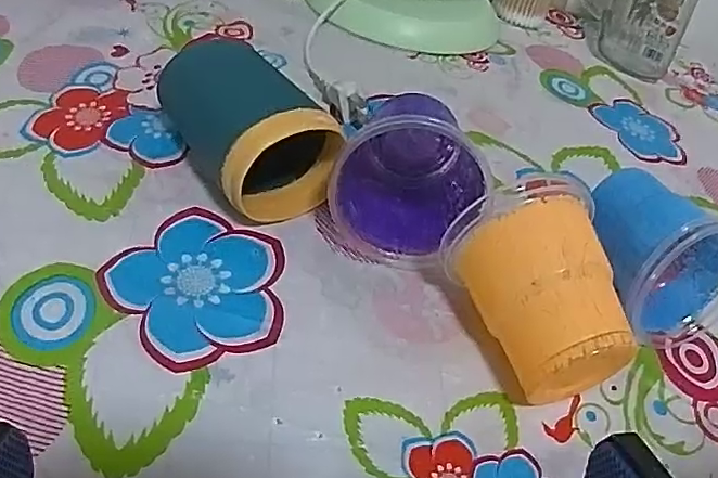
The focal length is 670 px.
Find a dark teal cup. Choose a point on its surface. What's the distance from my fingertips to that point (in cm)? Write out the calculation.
Where the fingertips would meet: pixel (301, 409), depth ≈ 13.1 cm
Dark teal cup: pixel (245, 131), depth ≈ 30.5 cm
Ahead = object depth - fingertip depth = 30.5 - 13.1 = 17.4 cm
Right of the fingertips ≈ -2.6 cm
Down from the fingertips ≈ -8.3 cm
Total distance = sqrt(ahead^2 + right^2 + down^2) = sqrt(17.4^2 + (-2.6)^2 + (-8.3)^2) = 19.5 cm
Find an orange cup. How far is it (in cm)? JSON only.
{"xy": [547, 299], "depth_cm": 25.4}
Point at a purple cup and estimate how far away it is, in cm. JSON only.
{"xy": [411, 175], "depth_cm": 37.0}
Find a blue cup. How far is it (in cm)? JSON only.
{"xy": [671, 256], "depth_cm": 27.4}
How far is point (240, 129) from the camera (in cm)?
30.7
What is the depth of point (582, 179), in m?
0.413
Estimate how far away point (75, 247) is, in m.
0.306
